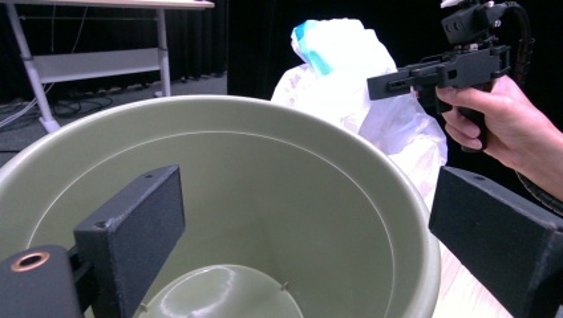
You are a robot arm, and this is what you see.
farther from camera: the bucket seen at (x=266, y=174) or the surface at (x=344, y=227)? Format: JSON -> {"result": "bucket seen at (x=266, y=174)"}
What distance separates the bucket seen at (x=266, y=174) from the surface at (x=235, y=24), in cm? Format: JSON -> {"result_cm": 150.7}
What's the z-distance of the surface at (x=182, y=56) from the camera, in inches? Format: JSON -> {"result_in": 96.8}
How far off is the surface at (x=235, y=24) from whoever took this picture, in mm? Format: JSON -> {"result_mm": 1543}
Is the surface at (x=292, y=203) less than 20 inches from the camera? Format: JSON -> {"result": true}
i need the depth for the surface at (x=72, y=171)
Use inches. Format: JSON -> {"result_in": 6.9}
